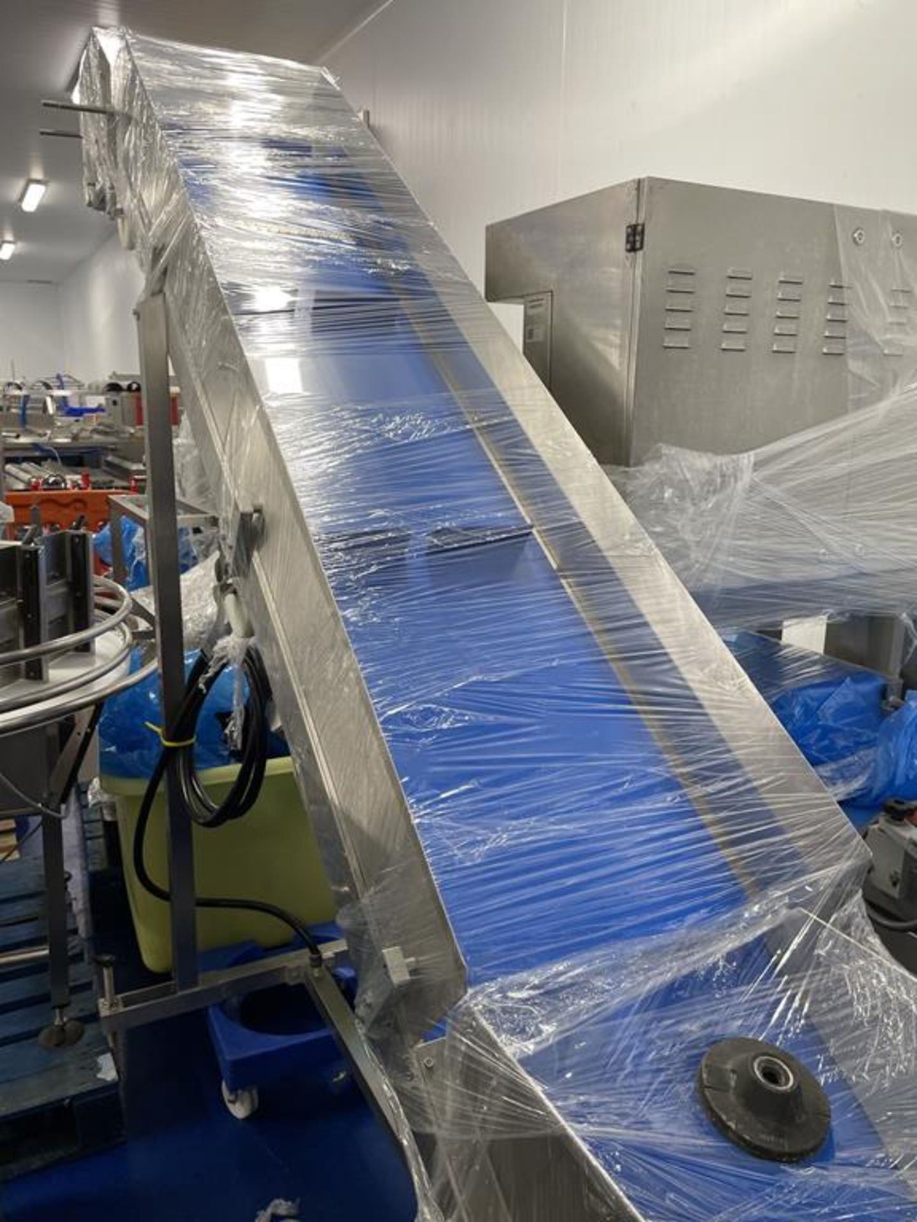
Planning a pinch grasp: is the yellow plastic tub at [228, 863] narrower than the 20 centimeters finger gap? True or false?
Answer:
False
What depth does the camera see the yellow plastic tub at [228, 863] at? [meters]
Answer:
2.744 meters
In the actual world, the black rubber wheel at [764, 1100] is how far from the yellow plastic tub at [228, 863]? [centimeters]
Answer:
171.9 centimeters
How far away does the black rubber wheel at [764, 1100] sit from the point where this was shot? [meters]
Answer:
1.264 meters
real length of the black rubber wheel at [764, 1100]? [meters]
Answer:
0.159 meters
